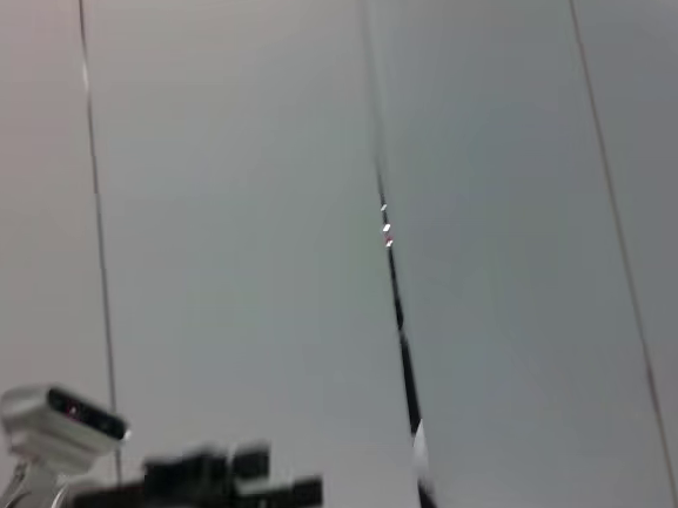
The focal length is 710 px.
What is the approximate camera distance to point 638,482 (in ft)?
2.38

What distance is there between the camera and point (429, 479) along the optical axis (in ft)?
3.40

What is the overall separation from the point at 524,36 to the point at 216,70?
411 millimetres

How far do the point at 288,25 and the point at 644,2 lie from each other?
0.52 metres

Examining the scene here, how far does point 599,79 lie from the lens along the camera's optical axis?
743mm

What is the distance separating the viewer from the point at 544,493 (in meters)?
0.84

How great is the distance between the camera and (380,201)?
3.527 ft

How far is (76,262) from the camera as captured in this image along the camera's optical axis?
84.5 centimetres

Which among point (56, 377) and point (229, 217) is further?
point (229, 217)

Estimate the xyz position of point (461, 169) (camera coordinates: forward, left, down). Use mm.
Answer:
(939, -161, -112)

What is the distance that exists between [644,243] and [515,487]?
0.36 metres

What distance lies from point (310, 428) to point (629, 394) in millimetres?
410

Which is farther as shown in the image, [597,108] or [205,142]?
[205,142]

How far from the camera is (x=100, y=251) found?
33.81 inches

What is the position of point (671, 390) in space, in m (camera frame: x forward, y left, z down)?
(0.686, -0.318, 0.130)

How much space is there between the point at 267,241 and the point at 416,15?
385 millimetres

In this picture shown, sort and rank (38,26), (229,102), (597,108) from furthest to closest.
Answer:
(229,102) → (38,26) → (597,108)

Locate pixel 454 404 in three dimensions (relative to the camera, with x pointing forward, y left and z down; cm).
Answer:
(97.5, -15.7, 20.6)

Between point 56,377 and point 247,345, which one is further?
point 247,345

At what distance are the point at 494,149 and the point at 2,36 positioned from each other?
1.983ft

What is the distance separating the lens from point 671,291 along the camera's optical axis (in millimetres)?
680

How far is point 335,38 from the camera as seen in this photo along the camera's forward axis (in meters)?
1.09

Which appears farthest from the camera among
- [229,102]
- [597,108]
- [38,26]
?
[229,102]
